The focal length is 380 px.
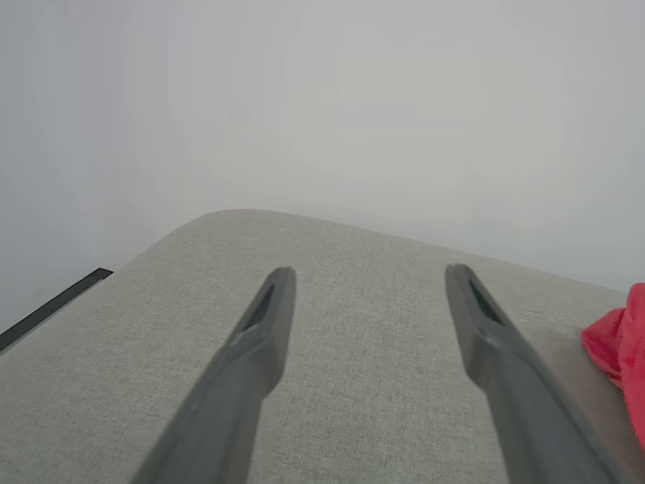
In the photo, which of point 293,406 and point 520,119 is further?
point 520,119

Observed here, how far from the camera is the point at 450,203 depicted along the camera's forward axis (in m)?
0.563

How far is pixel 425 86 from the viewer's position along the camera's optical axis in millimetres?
495

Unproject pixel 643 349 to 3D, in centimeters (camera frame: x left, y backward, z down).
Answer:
(-20.2, -21.6, 6.9)

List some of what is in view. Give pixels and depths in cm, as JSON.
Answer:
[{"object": "cushion", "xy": [113, 353], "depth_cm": 28.7}, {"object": "pale wall", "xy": [374, 68], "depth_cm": 50.2}]

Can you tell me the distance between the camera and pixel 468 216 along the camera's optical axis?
1.851 ft

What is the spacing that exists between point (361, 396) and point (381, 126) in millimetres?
395

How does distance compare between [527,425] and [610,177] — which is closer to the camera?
[527,425]

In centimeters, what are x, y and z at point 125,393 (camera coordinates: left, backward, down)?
(12.2, -25.7, 9.5)

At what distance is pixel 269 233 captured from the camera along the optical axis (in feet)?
1.471

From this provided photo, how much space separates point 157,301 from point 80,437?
12.0 centimetres

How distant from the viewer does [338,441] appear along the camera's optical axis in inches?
8.99

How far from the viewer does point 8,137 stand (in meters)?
0.634

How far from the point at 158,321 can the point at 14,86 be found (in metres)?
0.550

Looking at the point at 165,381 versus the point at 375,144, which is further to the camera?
the point at 375,144

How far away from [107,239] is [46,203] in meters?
0.115

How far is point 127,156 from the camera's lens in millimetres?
677

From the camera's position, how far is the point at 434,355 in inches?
11.18
